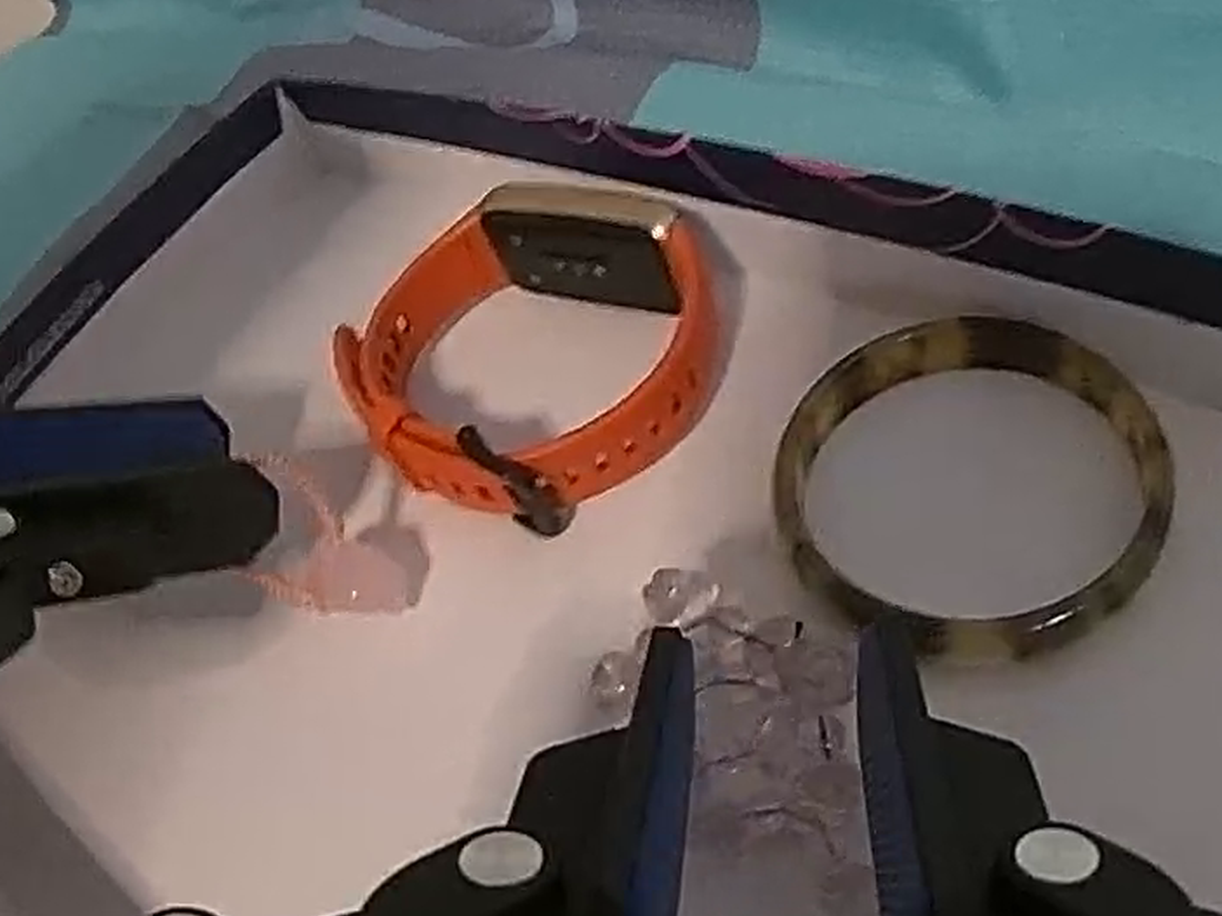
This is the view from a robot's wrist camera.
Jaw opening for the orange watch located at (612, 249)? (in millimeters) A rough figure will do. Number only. 66
